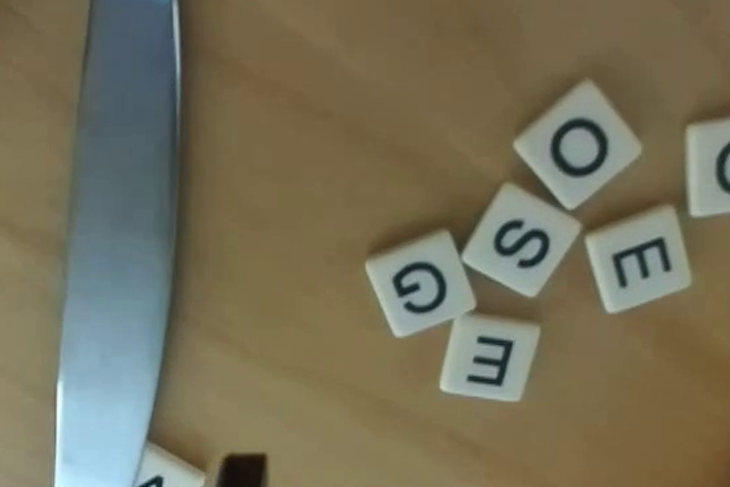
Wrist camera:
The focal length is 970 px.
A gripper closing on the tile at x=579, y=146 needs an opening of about 0.7 inches.
